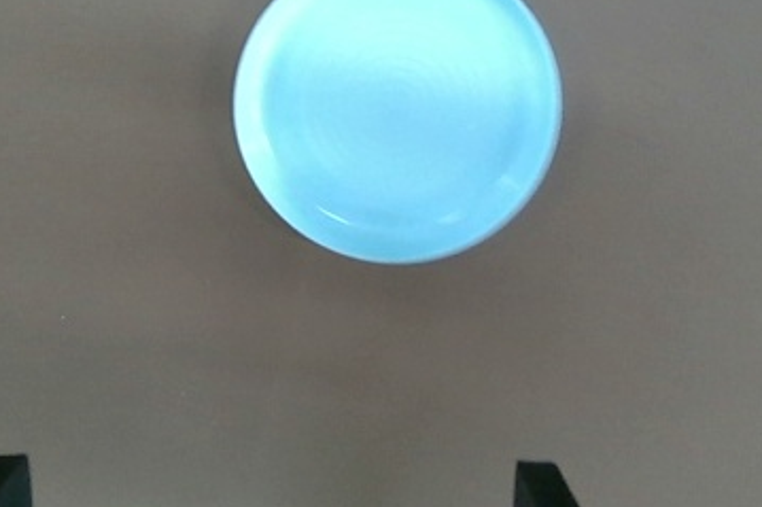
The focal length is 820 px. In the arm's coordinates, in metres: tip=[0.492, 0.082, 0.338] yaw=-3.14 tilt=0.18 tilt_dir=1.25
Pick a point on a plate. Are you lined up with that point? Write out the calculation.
Plate: at (400, 88)
Spot straight below the gripper: (344, 122)
Error right in the picture ≈ 0.033 m
Error up in the picture ≈ 0.021 m
Picture right, in the arm's axes = (cos(yaw), sin(yaw)) = (cos(-3.14), sin(-3.14)) = (-1.000, -0.002)
Picture up, in the arm's axes = (-sin(yaw), cos(yaw)) = (0.002, -1.000)
Move = error right × picture right + error up × picture up = 0.033 × (-1.000, -0.002) + 0.021 × (0.002, -1.000) = (-0.033, -0.021) m
Target = tip + move = (0.492, 0.082) + (-0.033, -0.021) = (0.459, 0.061) m
Distance to move = √((-0.033)² + (-0.021)²) = 0.039 m
Lined up (within 0.02 m)? 0.039 ≥ 0.02, so no
